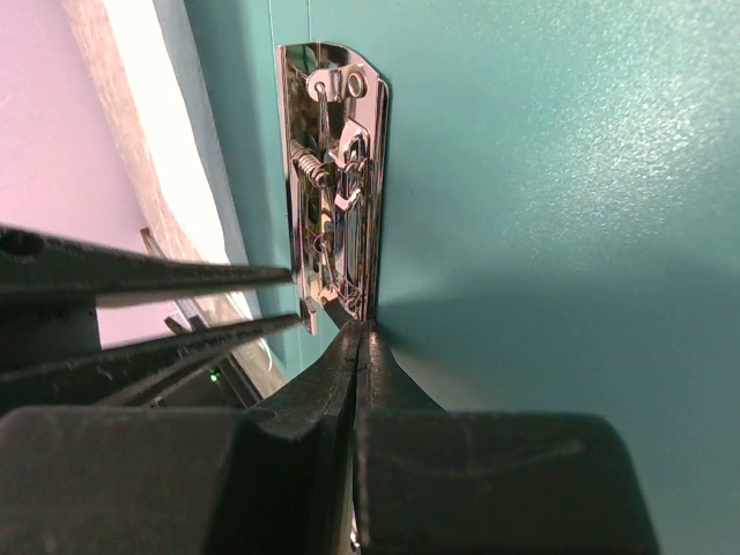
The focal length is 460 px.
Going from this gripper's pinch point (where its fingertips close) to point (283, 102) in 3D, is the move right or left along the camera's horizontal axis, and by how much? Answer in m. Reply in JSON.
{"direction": "left", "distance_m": 0.020}

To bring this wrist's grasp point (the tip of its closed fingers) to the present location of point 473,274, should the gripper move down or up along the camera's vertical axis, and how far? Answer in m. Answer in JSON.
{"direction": "up", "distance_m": 0.019}

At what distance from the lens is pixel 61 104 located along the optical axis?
19.62 inches

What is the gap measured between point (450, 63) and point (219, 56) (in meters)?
0.120

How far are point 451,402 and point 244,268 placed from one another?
0.086 meters

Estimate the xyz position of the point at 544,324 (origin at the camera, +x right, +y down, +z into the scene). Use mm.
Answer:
(32, 10, 88)

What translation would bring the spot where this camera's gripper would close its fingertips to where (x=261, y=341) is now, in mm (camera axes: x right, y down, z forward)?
(-72, 26, 152)

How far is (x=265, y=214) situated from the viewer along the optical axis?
7.62 inches

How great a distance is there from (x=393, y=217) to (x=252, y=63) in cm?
7.8

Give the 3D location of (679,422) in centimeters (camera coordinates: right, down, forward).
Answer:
(4.8, 2.4, 7.2)

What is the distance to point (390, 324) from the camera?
0.457 ft

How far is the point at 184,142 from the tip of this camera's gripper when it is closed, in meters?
0.179

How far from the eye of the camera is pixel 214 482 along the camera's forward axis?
3.1cm

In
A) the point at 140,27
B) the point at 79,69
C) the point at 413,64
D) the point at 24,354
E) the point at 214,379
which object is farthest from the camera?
the point at 79,69

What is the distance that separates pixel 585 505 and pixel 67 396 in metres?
0.130

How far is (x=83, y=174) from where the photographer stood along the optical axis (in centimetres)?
54.4

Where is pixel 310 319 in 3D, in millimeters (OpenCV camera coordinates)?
(-26, 17, 172)

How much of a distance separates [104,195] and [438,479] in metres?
0.655

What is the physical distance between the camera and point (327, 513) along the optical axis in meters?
0.064

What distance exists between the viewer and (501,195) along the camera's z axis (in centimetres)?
8.4

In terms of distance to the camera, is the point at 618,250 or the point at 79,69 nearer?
the point at 618,250

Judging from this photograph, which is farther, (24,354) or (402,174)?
(24,354)

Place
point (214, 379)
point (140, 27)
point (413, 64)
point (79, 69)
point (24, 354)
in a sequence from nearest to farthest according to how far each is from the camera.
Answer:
point (413, 64) → point (24, 354) → point (140, 27) → point (214, 379) → point (79, 69)

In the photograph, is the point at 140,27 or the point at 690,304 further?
the point at 140,27

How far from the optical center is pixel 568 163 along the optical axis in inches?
2.77

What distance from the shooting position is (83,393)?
120 mm
